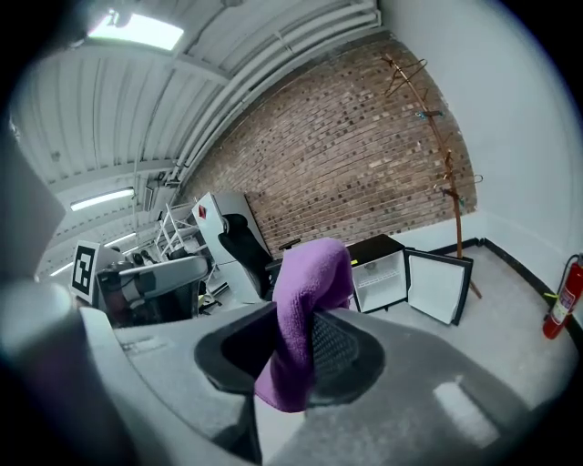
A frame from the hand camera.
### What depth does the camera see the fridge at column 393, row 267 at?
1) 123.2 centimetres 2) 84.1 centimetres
2

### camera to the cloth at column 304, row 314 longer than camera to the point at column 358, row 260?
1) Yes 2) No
2

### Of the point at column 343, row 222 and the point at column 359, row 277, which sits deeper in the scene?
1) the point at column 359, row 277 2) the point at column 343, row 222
2

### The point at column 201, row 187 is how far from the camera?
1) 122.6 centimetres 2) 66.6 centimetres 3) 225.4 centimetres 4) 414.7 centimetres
3

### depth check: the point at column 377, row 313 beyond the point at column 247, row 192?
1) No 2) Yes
1

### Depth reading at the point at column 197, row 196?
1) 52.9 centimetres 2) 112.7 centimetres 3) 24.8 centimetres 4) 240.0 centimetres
4

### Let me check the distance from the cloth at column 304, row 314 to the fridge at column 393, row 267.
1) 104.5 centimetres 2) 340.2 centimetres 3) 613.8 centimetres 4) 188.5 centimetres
1

